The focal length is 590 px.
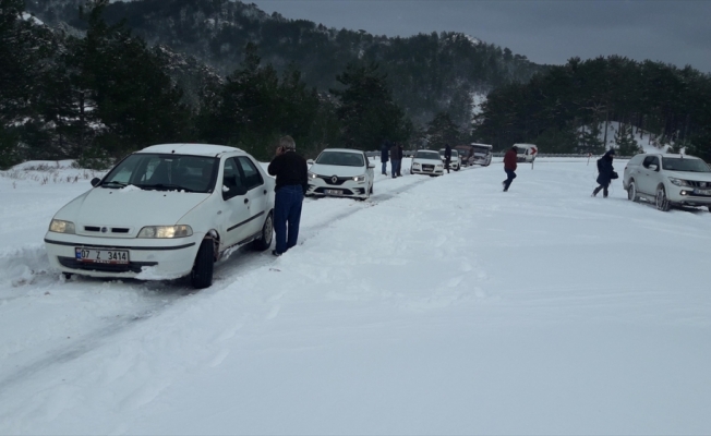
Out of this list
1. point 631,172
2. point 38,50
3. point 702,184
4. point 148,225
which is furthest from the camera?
point 38,50

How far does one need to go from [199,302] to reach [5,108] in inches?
1317

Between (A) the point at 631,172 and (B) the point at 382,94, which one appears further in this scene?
(B) the point at 382,94

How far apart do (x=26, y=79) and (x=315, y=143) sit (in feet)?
65.3

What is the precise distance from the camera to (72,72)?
1356 inches

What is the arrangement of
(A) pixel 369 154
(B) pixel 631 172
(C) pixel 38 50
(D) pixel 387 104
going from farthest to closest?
(D) pixel 387 104 → (A) pixel 369 154 → (C) pixel 38 50 → (B) pixel 631 172

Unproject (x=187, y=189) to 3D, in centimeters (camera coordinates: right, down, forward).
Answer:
(-210, -36, 738)

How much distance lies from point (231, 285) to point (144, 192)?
1630mm

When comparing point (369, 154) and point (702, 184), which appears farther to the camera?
point (369, 154)

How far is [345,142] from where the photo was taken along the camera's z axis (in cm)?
5847

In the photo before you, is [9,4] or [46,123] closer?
[9,4]

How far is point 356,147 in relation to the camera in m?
56.8

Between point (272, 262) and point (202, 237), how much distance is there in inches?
67.1

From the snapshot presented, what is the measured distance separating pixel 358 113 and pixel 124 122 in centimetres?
3238

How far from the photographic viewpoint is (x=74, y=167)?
22.6m

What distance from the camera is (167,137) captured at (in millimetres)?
37438

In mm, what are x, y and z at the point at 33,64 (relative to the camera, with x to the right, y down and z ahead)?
(-18026, -8571, 33188)

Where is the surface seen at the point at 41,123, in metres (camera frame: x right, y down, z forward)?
(-20.23, -6.09, 38.28)

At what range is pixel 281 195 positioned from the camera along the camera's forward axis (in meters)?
8.78

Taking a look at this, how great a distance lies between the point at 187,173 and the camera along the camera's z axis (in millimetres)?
7688

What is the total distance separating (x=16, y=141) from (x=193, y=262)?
21378 millimetres

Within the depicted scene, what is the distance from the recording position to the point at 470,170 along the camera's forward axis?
1487 inches

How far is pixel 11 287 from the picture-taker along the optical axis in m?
6.51
